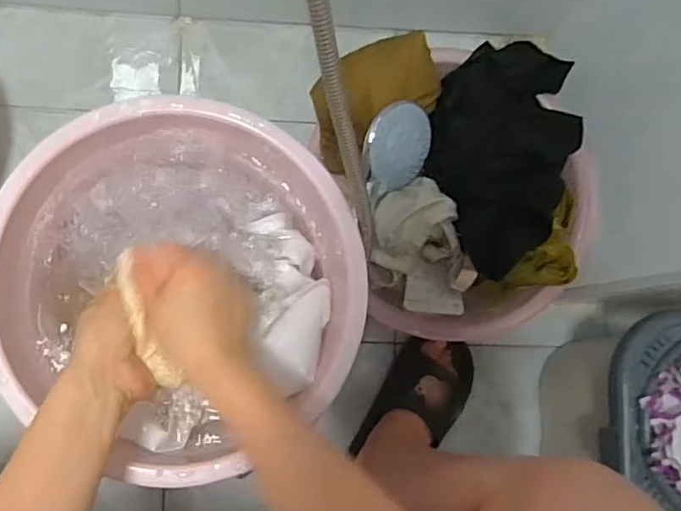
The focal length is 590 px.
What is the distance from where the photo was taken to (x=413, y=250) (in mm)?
671

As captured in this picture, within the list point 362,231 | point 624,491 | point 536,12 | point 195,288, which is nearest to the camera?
point 624,491

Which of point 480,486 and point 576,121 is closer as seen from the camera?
point 480,486

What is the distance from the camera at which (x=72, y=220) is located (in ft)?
1.662

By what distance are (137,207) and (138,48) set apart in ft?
1.249

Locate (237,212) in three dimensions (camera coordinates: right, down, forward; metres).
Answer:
(-0.096, -0.038, 0.531)

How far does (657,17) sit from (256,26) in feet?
1.542

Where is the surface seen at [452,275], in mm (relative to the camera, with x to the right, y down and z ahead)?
(126, 24, 705)

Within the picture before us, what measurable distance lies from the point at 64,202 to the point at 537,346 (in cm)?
64.4

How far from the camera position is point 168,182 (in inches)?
20.58

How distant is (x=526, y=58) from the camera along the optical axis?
0.728m

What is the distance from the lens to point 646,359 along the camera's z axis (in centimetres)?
65.2

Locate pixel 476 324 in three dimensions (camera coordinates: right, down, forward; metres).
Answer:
(0.157, 0.083, 0.721)

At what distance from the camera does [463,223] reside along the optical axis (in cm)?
69.2

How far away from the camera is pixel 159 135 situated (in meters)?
0.520

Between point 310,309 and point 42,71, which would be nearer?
point 310,309

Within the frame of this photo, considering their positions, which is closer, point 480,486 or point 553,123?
point 480,486

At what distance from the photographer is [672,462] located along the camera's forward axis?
0.606 m

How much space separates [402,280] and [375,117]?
18.7cm

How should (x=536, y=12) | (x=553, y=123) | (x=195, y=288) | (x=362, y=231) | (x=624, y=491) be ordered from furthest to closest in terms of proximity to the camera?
(x=536, y=12)
(x=553, y=123)
(x=362, y=231)
(x=195, y=288)
(x=624, y=491)

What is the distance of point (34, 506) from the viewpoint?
12.71 inches

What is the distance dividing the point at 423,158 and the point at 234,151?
26.1 centimetres

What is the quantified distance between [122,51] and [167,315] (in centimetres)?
53.0
